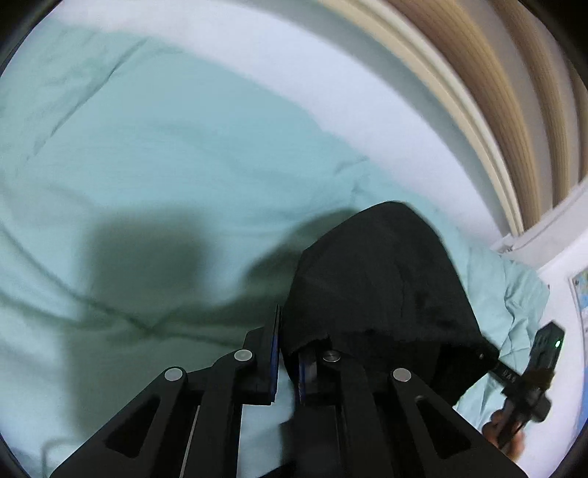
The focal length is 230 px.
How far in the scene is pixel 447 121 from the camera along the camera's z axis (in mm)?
300

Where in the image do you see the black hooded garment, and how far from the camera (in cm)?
(378,294), 13.1 cm

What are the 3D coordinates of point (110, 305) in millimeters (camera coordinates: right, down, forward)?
(-107, 34, 99)

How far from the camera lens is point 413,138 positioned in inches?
13.40

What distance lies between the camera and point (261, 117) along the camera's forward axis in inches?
8.70

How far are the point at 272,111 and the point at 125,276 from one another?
231mm

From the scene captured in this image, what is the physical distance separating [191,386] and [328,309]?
0.072m

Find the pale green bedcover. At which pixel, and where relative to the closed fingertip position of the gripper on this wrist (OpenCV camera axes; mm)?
[154,154], offset (-113, -112, 20)

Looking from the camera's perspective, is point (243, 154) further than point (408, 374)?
Yes

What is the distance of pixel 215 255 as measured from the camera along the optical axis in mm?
154

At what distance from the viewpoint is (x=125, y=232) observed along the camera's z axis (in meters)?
0.120

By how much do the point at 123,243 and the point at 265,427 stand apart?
0.497ft

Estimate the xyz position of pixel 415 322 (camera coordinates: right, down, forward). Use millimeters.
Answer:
(89, 53, 139)

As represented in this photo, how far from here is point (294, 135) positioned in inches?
9.48

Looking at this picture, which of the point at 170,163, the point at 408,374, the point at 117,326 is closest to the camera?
the point at 408,374

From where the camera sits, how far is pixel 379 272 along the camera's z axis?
0.144m

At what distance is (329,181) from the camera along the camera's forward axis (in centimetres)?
25.2

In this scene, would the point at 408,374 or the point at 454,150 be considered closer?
the point at 408,374

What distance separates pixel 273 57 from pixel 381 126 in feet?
0.687
